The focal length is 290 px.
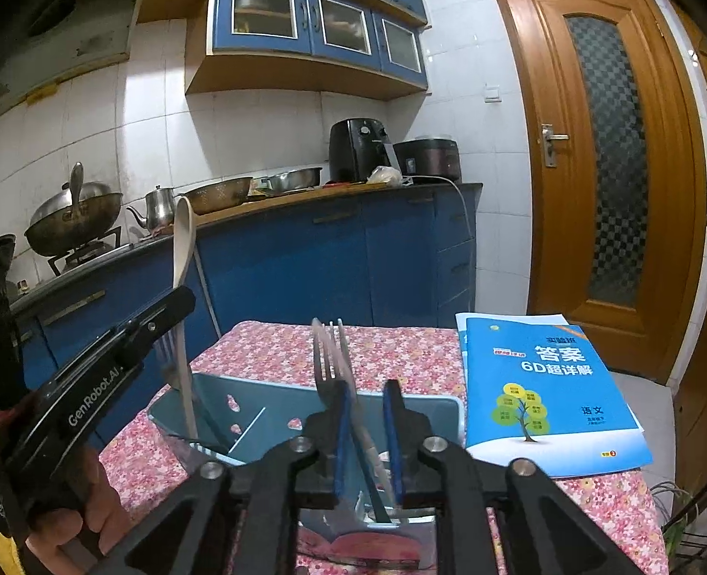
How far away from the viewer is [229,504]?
2.14 inches

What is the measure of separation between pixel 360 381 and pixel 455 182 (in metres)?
1.177

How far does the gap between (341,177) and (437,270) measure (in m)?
0.538

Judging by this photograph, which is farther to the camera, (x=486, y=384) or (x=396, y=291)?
(x=396, y=291)

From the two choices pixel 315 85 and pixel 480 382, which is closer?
pixel 480 382

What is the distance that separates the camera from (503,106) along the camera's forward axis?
1.026m

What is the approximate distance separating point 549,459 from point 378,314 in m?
0.782

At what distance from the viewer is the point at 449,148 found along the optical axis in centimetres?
115.2

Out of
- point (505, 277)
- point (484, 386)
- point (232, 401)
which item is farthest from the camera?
point (505, 277)

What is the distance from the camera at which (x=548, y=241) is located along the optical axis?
1006 mm

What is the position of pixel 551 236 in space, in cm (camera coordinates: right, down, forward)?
(80.4, -22.9, 99.2)

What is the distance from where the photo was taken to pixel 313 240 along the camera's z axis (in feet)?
2.383

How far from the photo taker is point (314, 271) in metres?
0.745

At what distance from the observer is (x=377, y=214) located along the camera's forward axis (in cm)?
86.2

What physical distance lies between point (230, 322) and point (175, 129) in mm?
789

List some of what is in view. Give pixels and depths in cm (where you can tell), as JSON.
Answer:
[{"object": "wooden door", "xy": [602, 151]}, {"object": "pink flowered cloth", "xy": [402, 356], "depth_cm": 36.7}, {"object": "spoon", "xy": [182, 241], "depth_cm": 17.0}, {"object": "blue booklet", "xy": [549, 389], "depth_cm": 24.8}, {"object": "holder", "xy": [278, 413], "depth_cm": 17.9}]

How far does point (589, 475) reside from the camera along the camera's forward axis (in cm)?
14.4

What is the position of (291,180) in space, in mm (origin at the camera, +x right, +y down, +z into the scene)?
(-220, -379, 970)
